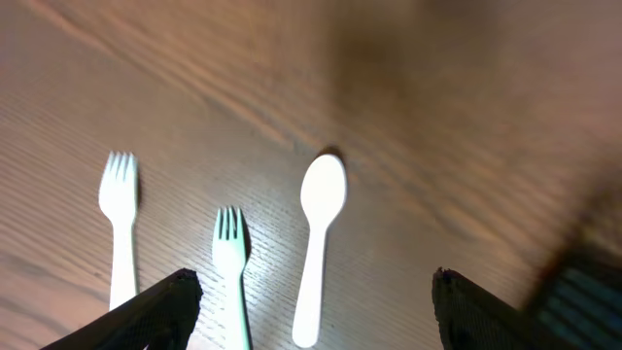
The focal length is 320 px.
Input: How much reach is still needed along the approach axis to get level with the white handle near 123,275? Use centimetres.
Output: 12
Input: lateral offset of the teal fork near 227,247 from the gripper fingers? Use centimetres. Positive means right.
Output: -7
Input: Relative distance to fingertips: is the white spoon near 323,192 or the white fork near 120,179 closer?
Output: white spoon
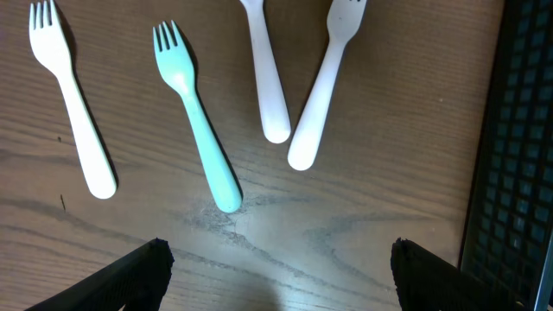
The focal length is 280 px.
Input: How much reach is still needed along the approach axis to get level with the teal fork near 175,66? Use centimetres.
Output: 15
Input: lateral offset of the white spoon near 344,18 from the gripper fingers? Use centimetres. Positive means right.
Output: 5
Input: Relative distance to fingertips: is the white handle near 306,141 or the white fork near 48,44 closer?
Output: white handle
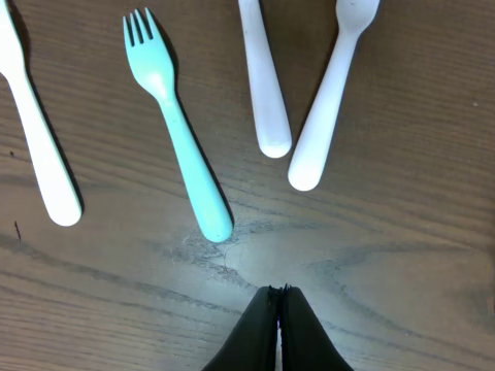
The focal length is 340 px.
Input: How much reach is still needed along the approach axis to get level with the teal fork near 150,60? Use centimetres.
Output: 15
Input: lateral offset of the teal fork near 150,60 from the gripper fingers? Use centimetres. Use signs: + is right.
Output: -8
